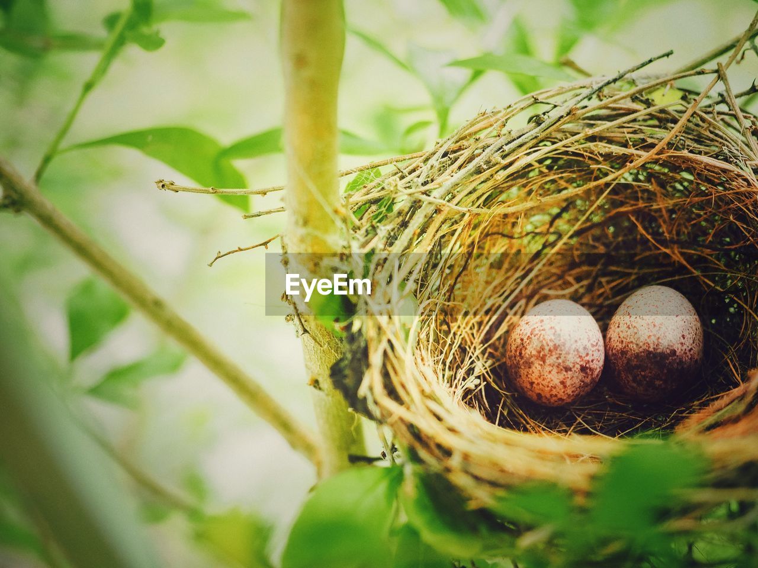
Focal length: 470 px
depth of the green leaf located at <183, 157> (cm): 10
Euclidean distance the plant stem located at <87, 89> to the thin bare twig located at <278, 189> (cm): 4
